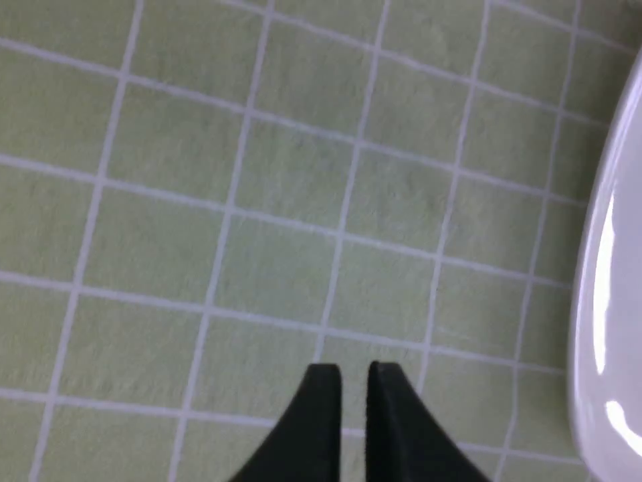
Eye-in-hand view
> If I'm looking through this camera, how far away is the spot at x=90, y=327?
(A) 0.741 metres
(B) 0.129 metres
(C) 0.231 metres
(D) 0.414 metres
C
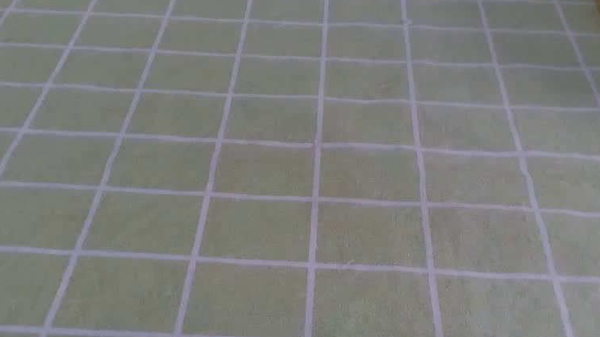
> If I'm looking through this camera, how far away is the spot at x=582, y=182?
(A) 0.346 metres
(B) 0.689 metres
A
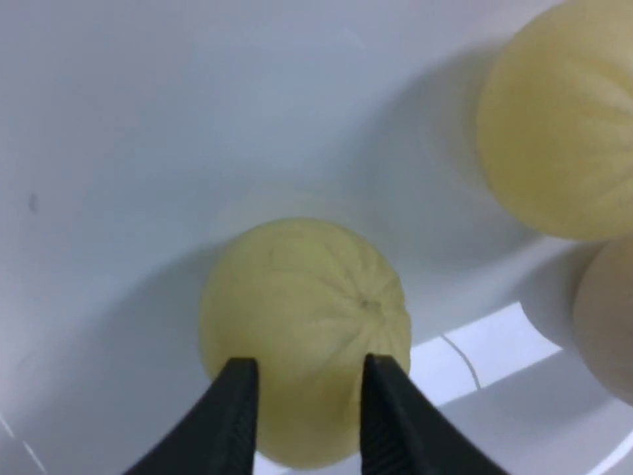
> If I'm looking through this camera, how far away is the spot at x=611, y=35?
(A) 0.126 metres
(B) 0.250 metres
A
